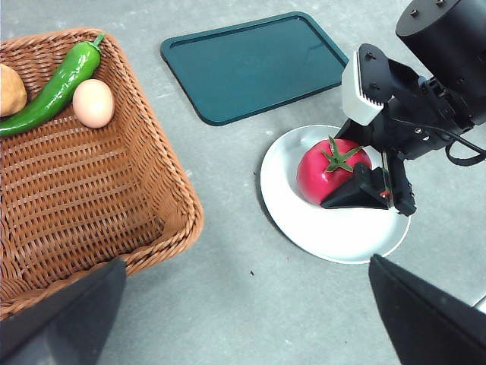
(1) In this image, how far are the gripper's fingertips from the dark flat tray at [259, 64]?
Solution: 0.448 m.
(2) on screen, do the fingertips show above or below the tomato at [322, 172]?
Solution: Below.
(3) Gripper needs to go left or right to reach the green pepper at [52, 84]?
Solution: Left.
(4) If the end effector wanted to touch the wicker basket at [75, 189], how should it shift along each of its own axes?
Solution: Left 0.182 m, down 0.062 m, forward 0.232 m.
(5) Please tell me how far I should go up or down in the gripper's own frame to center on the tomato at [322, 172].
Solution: Down 0.047 m.
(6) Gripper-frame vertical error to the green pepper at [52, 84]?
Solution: Up 0.039 m.
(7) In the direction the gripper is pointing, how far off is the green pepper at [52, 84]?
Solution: 0.290 m.
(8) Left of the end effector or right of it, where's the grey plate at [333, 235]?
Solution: Right.
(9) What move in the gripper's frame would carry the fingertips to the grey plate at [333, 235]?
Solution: Right 0.097 m, down 0.125 m, forward 0.247 m.
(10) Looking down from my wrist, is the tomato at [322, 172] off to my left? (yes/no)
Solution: No.
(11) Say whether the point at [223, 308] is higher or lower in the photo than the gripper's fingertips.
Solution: Lower.
